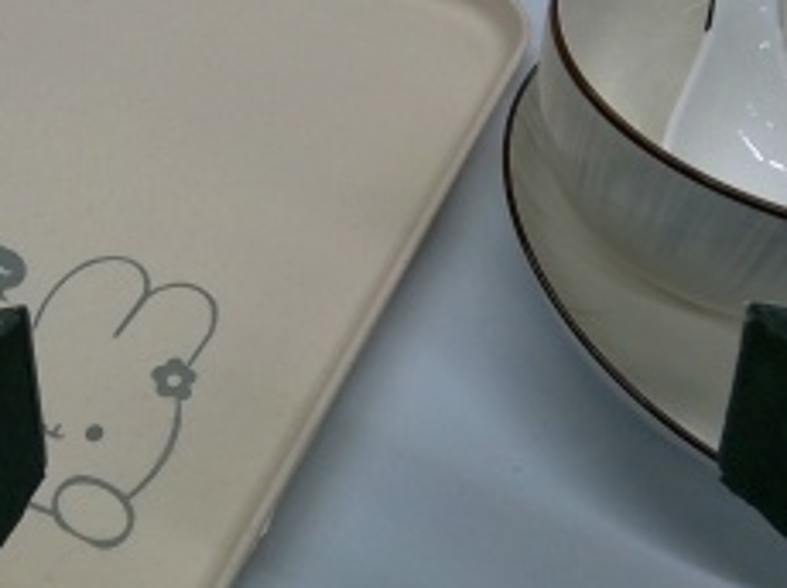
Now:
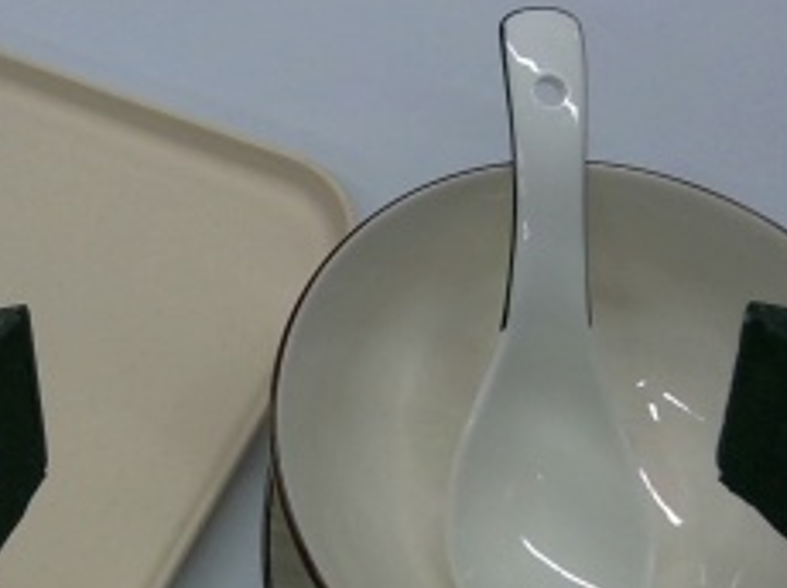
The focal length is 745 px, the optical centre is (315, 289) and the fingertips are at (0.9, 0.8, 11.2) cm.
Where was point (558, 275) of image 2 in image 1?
out of view
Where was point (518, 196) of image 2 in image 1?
out of view
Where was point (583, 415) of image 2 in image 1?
[773, 94]
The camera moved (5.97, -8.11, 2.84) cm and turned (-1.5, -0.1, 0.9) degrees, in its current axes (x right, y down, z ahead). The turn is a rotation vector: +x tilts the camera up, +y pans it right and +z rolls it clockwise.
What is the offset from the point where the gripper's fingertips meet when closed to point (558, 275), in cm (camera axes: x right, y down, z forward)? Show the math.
Match in image 1: out of view, so can't triangulate
Depth ≈ 15.6 cm
Right of the camera = (x − centre x) × depth ÷ focal length = (558 − 315) × 15.6 ÷ 745 = 5.1 cm
Down from the camera = (y − centre y) × depth ÷ focal length = (275 − 289) × 15.6 ÷ 745 = -0.3 cm
From the fingertips = (right, down, depth) − fingertips = (5.1, -0.3, 15.6) − (0.9, 0.8, 11.2) = (4.2, -1.1, 4.4) cm
Is that point where the fingertips would close? no
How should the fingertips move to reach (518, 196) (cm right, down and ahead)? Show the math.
Match in image 1: out of view, so can't triangulate
Depth ≈ 15.5 cm
Right of the camera = (x − centre x) × depth ÷ focal length = (518 − 315) × 15.5 ÷ 745 = 4.2 cm
Down from the camera = (y − centre y) × depth ÷ focal length = (196 − 289) × 15.5 ÷ 745 = -1.9 cm
From the fingertips = (right, down, depth) − fingertips = (4.2, -1.9, 15.5) − (0.9, 0.8, 11.2) = (3.3, -2.7, 4.3) cm
Is that point where the fingertips would close? no
